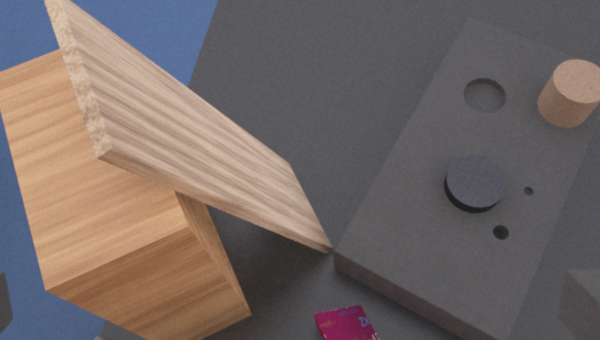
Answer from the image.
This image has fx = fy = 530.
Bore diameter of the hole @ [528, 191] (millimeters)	5 millimeters
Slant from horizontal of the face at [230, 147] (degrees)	70°
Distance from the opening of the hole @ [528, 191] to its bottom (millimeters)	3 millimeters
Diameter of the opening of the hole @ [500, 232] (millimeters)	8 millimeters
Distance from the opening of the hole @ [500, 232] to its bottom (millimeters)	10 millimeters
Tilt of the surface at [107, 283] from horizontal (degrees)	90°
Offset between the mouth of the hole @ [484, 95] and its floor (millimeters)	6 millimeters
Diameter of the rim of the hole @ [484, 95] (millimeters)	26 millimeters
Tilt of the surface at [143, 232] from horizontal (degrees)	0°
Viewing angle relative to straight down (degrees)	26°
